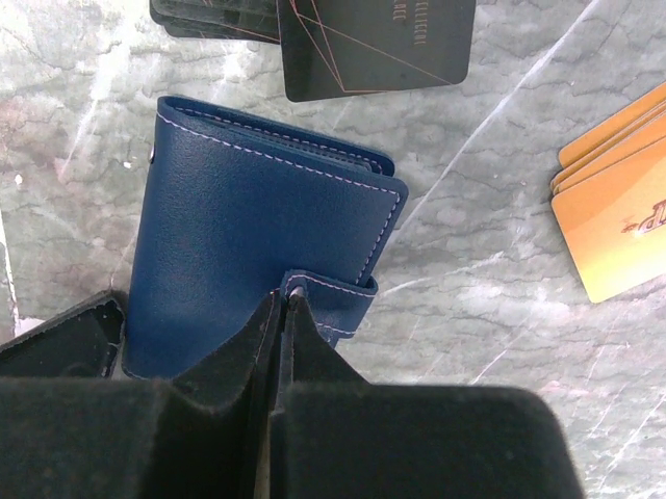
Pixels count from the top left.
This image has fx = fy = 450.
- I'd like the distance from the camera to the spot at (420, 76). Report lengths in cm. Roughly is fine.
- roughly 13 centimeters
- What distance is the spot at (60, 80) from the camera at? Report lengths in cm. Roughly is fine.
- roughly 12 centimeters
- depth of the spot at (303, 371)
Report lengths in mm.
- roughly 83 millimeters
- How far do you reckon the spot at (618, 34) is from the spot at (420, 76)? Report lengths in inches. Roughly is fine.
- roughly 2 inches
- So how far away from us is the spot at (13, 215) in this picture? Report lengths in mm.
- roughly 145 millimeters
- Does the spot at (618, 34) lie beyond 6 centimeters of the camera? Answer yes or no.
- yes
